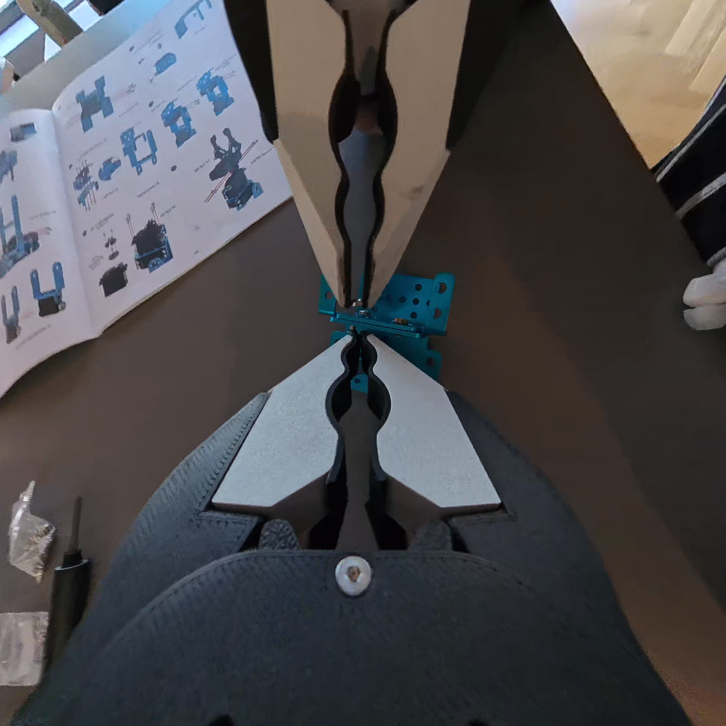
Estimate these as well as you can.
point-to-point distance the surface at x=657, y=549–the surface at x=601, y=180 ... 16.2 centimeters
proximity winner the surface at x=601, y=180 vs the surface at x=532, y=43 ... the surface at x=601, y=180
range to the surface at x=505, y=562 ... 5.5 centimeters
